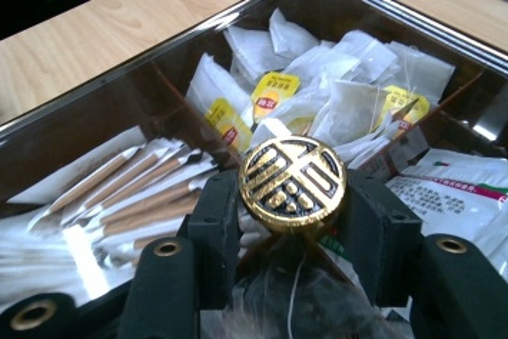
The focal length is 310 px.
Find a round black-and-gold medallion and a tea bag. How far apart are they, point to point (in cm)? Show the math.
Round black-and-gold medallion: pixel (291, 175), depth ≈ 8.9 cm
Tea bag: pixel (294, 40), depth ≈ 19.6 cm
Difference in the image plane ≈ 8.4 cm
Depth difference = 19.6 - 8.9 = 10.7 cm
Distance = √(difference in the image plane² + depth difference²) = √(8.4² + 10.7²) = 13.6 cm
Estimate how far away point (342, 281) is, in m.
0.104
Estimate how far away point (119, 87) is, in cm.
17.2
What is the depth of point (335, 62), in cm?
16.4
